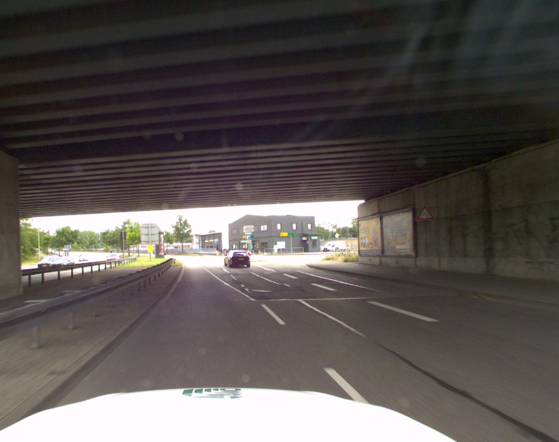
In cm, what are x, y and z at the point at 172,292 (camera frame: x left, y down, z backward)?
(418, 271, -1328)

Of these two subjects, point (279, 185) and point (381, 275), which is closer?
point (381, 275)

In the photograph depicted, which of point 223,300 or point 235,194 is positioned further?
point 235,194

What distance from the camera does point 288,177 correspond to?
1959 cm

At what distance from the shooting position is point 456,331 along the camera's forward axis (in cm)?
732

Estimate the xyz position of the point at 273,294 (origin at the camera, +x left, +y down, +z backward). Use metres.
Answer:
(0.31, 2.59, -12.80)

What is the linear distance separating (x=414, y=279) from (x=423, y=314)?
8127mm

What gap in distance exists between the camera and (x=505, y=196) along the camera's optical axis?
55.0 feet

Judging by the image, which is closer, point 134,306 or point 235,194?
point 134,306

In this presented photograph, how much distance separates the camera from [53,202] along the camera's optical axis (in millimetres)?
21752

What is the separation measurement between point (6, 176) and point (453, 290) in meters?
15.6

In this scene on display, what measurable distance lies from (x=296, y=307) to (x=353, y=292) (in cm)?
427

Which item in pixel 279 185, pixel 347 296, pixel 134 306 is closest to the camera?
pixel 134 306

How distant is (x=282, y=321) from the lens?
789 cm

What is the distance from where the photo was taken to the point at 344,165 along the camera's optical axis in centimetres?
1759

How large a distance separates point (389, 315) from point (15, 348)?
7.75m

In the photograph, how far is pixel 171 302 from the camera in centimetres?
1060

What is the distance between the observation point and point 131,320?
274 inches

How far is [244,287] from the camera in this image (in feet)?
49.3

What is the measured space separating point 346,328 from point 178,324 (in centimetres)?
346

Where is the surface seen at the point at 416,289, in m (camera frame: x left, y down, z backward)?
(-4.86, 2.55, -14.48)

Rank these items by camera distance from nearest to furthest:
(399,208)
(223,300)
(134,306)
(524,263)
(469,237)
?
1. (134,306)
2. (223,300)
3. (524,263)
4. (469,237)
5. (399,208)

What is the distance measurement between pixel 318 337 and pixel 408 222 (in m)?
18.3
